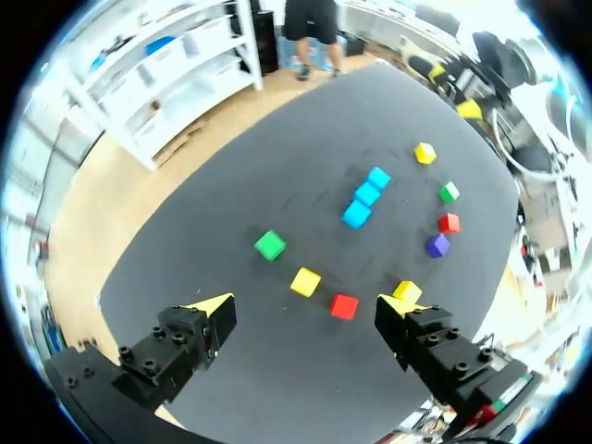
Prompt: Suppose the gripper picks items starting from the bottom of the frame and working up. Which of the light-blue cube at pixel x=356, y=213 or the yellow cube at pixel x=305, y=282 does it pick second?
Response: the light-blue cube

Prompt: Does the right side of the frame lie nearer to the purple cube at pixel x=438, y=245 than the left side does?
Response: yes

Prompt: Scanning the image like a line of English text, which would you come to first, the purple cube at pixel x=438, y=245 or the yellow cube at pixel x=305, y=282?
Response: the yellow cube

